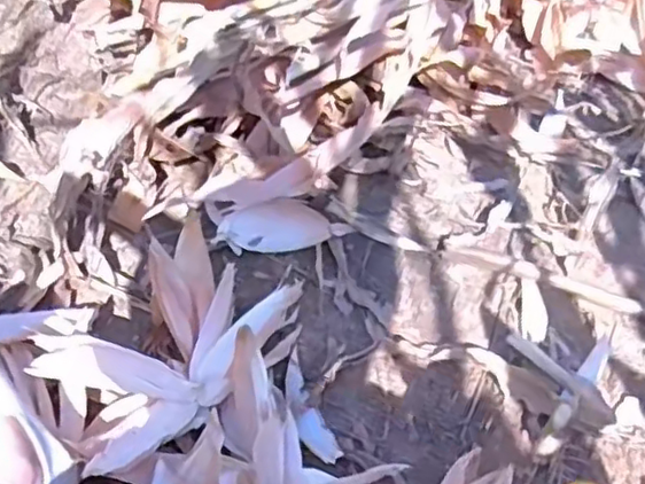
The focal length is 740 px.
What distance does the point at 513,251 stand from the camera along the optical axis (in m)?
1.191

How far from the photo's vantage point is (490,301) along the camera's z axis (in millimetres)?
1137

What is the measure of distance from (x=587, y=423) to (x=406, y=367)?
0.246 metres

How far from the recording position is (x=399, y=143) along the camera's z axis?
1.242m

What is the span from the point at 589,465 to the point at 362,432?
0.293 m

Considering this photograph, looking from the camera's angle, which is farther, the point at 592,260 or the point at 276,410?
the point at 592,260

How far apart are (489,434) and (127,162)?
0.678 meters

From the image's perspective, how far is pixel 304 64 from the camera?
3.933ft

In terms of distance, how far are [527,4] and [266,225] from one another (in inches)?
34.69

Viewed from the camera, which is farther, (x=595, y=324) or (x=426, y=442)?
(x=595, y=324)

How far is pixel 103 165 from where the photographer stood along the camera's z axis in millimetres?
1063

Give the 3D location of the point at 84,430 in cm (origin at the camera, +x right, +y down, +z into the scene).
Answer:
(-29.2, 23.1, 89.0)

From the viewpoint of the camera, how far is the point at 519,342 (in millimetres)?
1054

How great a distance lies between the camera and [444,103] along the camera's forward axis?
1.317 meters

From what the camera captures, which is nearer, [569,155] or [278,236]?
[278,236]

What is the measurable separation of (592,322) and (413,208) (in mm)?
337

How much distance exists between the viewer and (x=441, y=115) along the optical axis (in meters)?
1.334

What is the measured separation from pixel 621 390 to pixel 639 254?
0.315m

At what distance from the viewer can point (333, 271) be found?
1.130 meters

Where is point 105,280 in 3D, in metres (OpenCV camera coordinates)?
(-0.316, 0.056, 1.068)

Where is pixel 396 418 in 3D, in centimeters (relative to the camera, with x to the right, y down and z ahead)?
(9.8, 23.4, 97.8)

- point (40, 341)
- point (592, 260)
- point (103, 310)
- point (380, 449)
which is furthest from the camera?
point (592, 260)

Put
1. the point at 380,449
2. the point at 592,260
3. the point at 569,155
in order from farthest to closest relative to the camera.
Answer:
the point at 569,155 > the point at 592,260 > the point at 380,449
